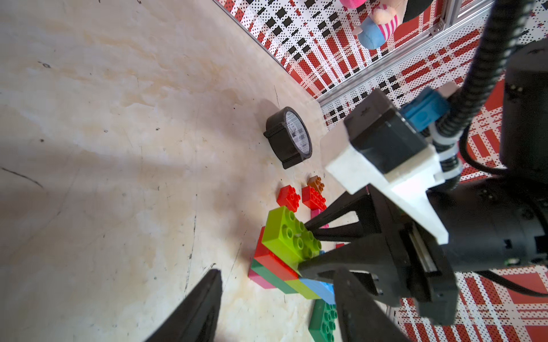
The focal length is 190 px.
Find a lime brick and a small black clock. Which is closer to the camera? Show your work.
Lime brick: at (289, 234), depth: about 17.1 cm
Small black clock: at (289, 137), depth: about 33.7 cm
Compare the depths: 17.1 < 33.7
Closer: lime brick
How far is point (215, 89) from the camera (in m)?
0.280
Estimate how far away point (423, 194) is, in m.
0.113
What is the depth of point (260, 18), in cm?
49.2
